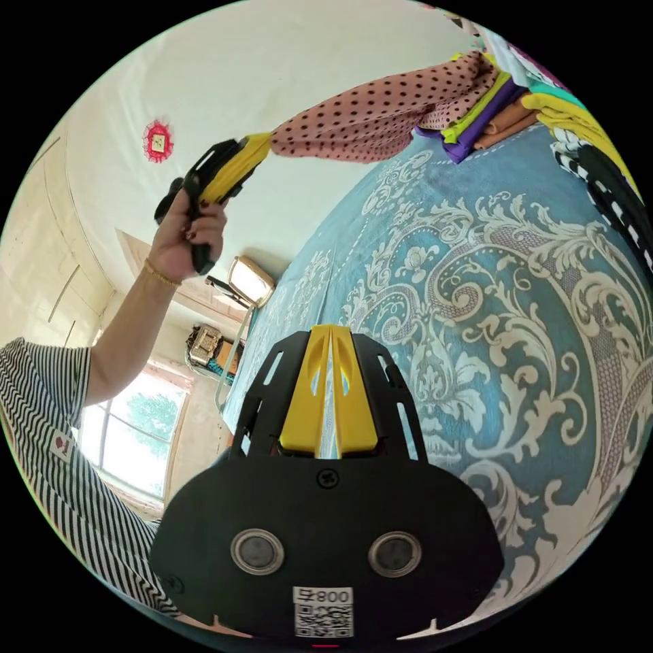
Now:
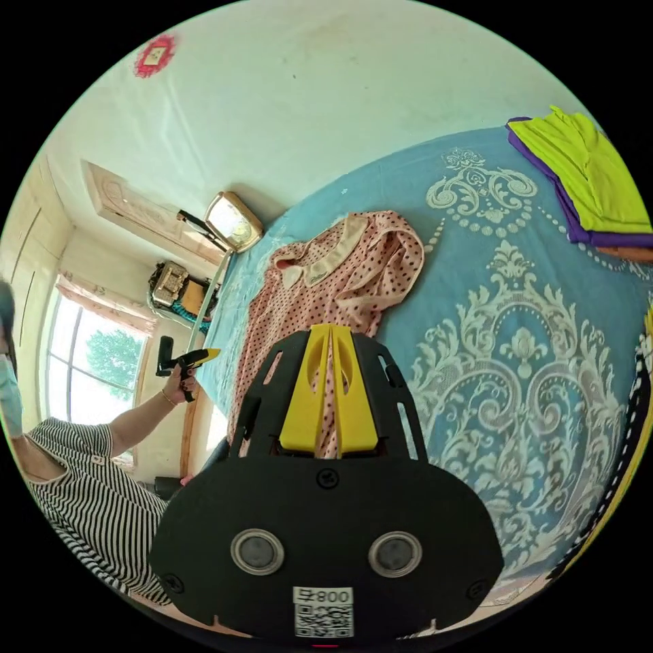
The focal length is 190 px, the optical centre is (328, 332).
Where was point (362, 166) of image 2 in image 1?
[332, 211]
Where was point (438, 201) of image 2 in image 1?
[367, 209]
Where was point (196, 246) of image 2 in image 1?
[226, 309]
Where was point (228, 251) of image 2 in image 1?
[250, 307]
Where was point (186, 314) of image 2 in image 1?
[220, 371]
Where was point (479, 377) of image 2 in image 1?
[380, 304]
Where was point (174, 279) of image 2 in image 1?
[209, 339]
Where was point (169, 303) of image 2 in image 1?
[205, 361]
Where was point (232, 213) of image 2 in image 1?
[249, 273]
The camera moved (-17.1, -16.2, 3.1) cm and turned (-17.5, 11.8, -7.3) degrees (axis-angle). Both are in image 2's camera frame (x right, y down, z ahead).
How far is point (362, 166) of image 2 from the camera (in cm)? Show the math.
Same point in image 1: (332, 211)
Lens distortion: too large to triangulate
Estimated depth ≈ 56.8 cm
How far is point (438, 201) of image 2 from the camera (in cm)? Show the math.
Same point in image 1: (367, 209)
Lens distortion: too large to triangulate
Estimated depth ≈ 32.1 cm
